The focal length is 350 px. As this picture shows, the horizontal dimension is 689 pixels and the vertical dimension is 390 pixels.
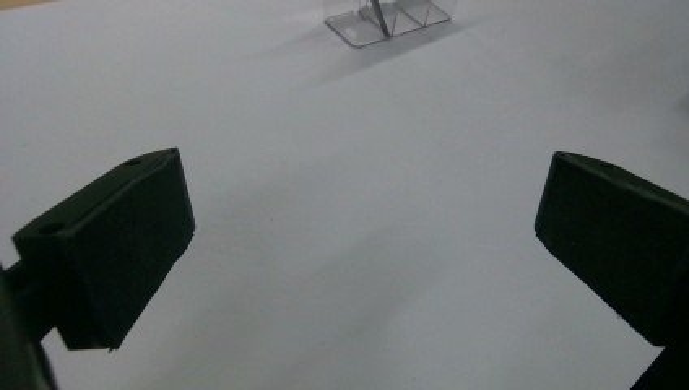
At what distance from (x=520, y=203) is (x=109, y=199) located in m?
0.235

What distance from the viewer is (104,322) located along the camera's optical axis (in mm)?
60

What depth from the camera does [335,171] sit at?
0.784ft

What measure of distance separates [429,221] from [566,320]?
0.091 meters

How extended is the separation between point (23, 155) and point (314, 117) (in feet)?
0.627

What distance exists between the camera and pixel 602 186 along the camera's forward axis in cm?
7.2

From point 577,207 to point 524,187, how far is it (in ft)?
0.594

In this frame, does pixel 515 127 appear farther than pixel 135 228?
Yes

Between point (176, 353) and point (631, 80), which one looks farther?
point (631, 80)

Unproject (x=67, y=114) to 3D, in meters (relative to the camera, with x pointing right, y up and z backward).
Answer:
(-0.197, 0.057, -0.248)

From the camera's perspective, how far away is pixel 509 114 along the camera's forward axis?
0.945ft

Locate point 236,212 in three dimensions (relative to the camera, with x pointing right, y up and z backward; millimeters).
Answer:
(-66, -10, -214)

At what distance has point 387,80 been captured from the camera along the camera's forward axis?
30.1 cm

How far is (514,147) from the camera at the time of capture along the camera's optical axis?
26.7 cm

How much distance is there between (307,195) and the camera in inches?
8.87

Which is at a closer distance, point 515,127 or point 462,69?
point 515,127

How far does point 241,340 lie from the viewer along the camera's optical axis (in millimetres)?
172

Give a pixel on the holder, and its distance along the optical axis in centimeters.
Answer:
(389, 20), 31.9 centimeters
